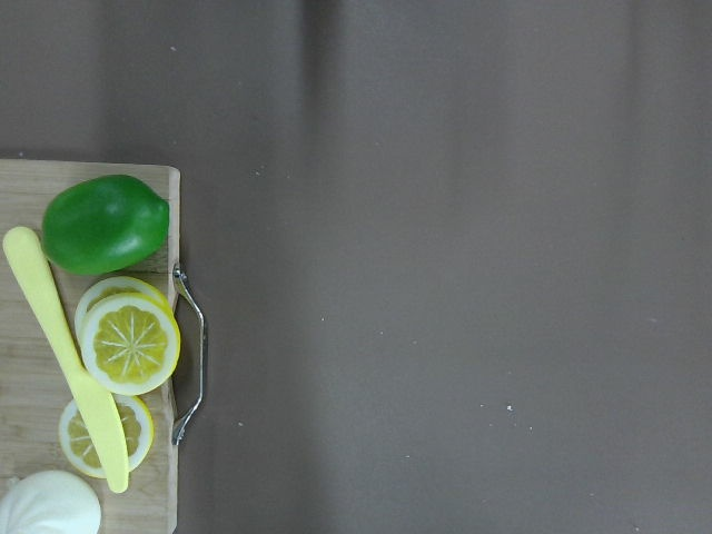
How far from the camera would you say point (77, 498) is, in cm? Roughly 31.7cm from the viewpoint.
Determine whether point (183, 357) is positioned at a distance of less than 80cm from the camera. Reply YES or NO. YES
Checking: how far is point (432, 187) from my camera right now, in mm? About 326mm.
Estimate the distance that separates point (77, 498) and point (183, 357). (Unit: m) Around 0.105m.
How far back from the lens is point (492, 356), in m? Close to 0.336m.
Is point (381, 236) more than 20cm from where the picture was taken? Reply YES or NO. YES
